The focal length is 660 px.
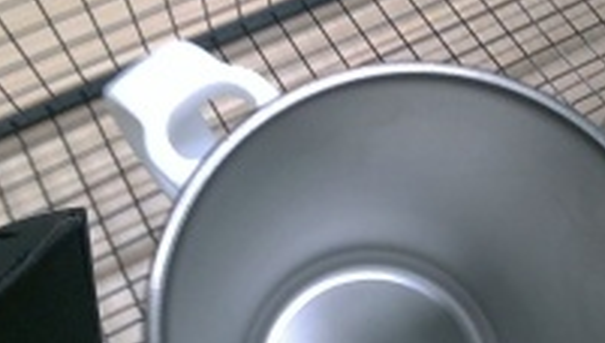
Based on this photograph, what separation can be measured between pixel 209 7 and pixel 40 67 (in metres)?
0.067

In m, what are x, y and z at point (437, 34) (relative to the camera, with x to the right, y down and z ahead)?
(0.054, -0.053, 0.255)

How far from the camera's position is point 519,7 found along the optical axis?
0.853 feet

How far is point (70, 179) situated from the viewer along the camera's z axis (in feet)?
0.769

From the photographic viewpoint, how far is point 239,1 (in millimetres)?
264

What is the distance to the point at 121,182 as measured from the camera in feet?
0.766

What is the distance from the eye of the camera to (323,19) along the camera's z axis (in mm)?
259

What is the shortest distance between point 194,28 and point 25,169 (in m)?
0.081

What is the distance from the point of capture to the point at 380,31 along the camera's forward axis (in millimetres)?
257

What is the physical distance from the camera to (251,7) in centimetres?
26.4

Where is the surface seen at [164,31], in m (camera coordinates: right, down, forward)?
(-0.052, -0.054, 0.259)

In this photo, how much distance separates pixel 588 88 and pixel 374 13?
0.288 feet

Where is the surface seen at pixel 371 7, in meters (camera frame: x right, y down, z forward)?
(0.028, -0.065, 0.262)

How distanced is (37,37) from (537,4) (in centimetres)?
19.7

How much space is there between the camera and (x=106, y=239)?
0.225 m

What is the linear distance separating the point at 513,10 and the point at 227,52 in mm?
115

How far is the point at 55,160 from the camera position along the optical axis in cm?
23.8
